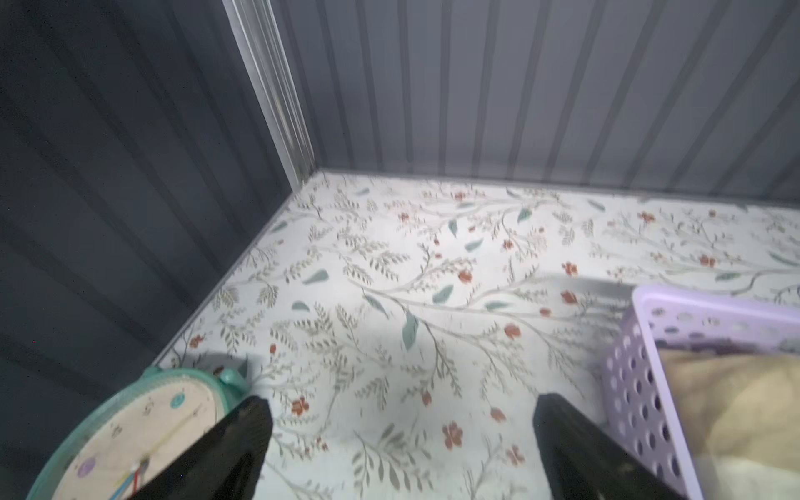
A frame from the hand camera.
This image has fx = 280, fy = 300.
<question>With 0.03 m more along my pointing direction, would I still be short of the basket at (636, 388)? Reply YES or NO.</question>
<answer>YES</answer>
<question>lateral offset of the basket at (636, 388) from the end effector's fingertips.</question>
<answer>0.153 m right</answer>
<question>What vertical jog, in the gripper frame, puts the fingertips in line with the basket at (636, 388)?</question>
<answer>0.068 m down</answer>
